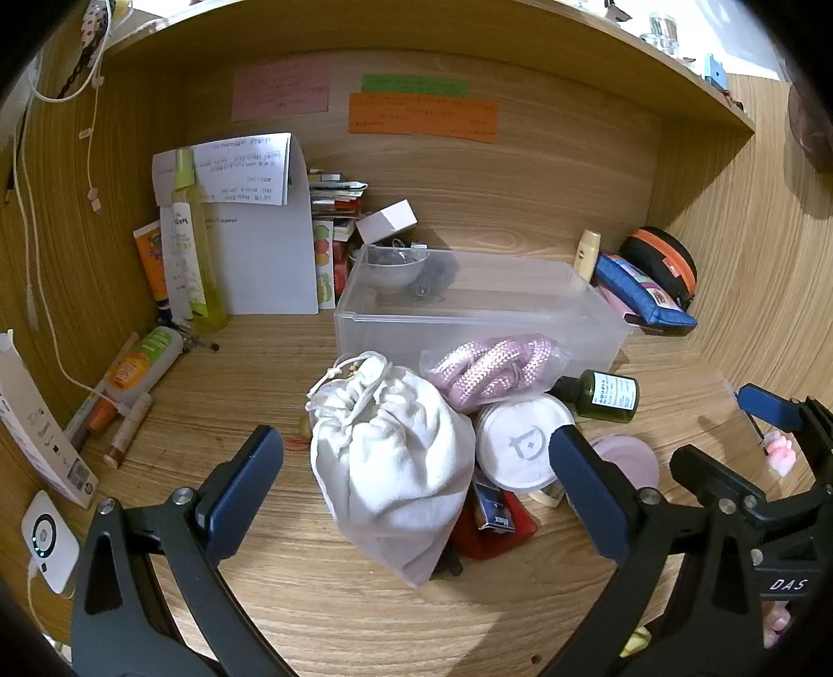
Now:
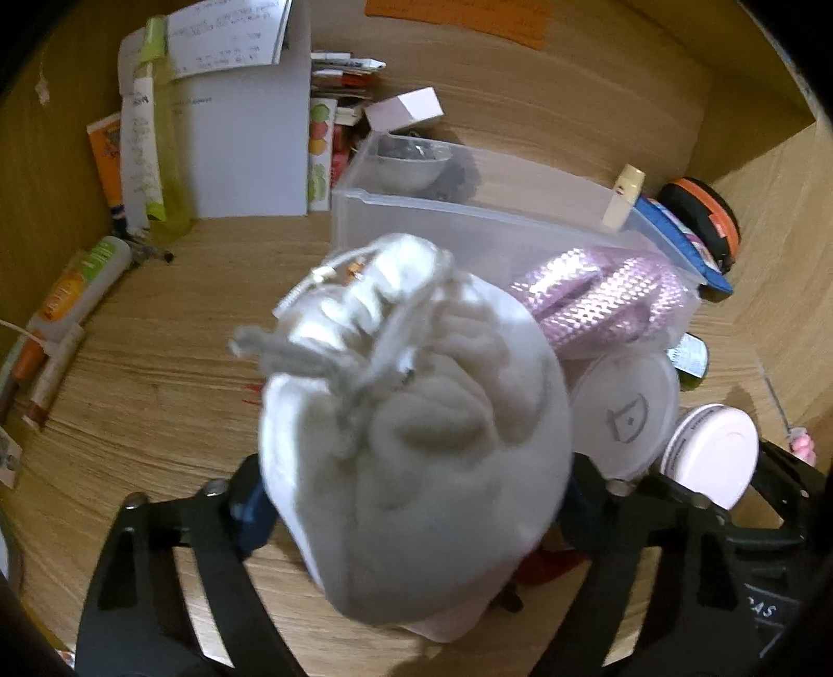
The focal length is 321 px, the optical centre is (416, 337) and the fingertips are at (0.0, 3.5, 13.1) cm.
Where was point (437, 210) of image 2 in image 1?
[402, 322]
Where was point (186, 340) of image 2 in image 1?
[237, 408]
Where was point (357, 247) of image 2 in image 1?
[352, 354]
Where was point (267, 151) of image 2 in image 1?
[284, 264]
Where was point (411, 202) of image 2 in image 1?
[386, 318]
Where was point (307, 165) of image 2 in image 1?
[315, 275]
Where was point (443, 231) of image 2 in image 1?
[409, 333]
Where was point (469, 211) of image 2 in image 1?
[424, 319]
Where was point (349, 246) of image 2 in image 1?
[348, 349]
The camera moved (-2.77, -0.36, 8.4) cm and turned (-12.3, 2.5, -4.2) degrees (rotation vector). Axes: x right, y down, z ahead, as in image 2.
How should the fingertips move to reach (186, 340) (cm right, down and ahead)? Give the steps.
In image 1: (237, 408)
Lens distortion: too large to triangulate
Depth by eye ≈ 15.3 cm
Right of the camera ≈ -13.5 cm
Down from the camera ≈ 0.2 cm
Offset = (right, down, depth) − fingertips = (-13.5, 0.2, 15.3) − (0.0, 3.5, 13.1) = (-13.5, -3.3, 2.2) cm
If I closed now, would that point be between the fingertips? no
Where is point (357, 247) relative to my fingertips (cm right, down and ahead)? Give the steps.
In image 1: (352, 354)
Lens distortion: too large to triangulate
Depth by eye ≈ 15.0 cm
Right of the camera ≈ -2.9 cm
Down from the camera ≈ -4.4 cm
Offset = (right, down, depth) − fingertips = (-2.9, -4.4, 15.0) − (0.0, 3.5, 13.1) = (-2.9, -7.9, 1.9) cm
If I closed now, would that point be between the fingertips? no
